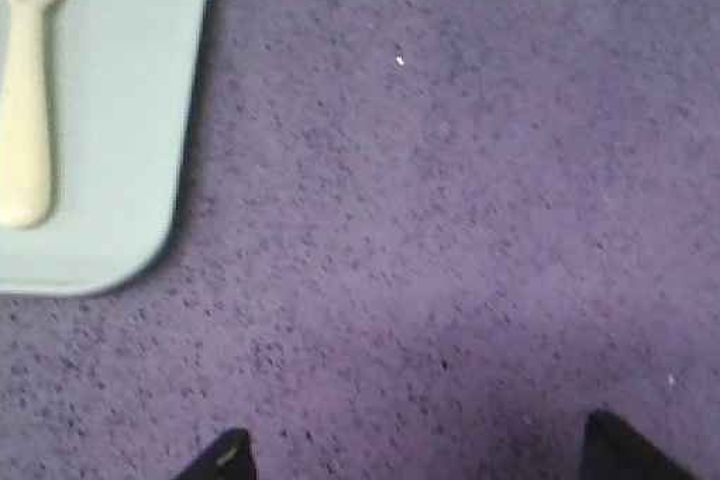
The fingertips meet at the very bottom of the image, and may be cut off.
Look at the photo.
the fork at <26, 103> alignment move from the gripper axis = 16.4 centimetres to the left, 3.9 centimetres up
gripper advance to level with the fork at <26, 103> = 19.8 centimetres
